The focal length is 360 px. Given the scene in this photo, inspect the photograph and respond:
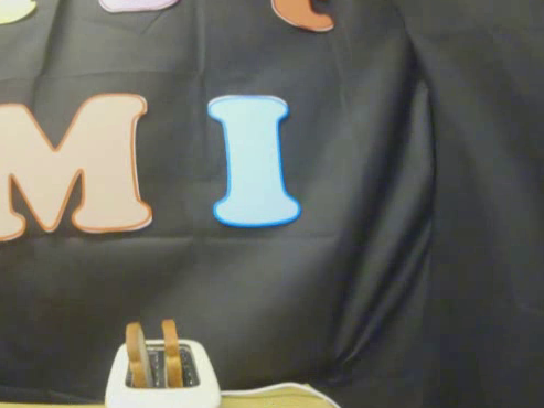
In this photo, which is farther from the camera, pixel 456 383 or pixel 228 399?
pixel 456 383

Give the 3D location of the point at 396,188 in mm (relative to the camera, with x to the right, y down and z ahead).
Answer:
(289, -53, 791)

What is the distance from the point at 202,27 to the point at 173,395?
2.806 ft

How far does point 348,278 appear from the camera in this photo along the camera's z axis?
0.718 m

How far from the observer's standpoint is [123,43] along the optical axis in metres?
0.692

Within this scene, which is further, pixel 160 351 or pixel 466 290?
pixel 466 290

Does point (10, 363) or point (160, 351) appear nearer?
point (160, 351)

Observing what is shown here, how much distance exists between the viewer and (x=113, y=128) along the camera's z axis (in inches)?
25.59

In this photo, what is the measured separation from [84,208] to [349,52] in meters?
0.794

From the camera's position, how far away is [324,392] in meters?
0.664

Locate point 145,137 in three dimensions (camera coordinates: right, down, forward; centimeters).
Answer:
(-24.1, -15.9, 67.0)

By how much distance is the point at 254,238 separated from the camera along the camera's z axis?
687 mm

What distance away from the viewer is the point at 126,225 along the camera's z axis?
63.3cm

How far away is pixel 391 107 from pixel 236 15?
448 mm

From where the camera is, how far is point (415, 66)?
0.912 meters

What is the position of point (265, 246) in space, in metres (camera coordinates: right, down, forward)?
(-0.012, 0.092, 0.686)

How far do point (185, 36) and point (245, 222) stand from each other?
0.514 meters

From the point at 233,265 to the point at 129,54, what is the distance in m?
0.569

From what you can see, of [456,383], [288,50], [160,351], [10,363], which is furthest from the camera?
[288,50]

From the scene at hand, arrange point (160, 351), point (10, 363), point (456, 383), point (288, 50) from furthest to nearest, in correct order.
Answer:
point (288, 50) → point (456, 383) → point (10, 363) → point (160, 351)

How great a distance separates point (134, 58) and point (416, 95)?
707 mm

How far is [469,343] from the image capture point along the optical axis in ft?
2.036

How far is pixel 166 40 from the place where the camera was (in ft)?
2.383
